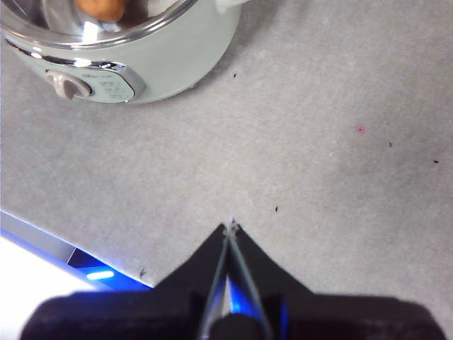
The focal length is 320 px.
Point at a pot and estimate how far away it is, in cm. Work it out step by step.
Pixel: (141, 60)
Opposite edges: (15, 52), (224, 52)
Span in pixels = 224 − 15 = 209 px
Real span ≈ 19.7 cm
Depth = focal length × real span / span in pixels = 320 × 19.7 / 209 = 30.2 cm
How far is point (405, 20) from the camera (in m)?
0.395
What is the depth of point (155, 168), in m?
0.374
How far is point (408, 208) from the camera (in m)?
0.358
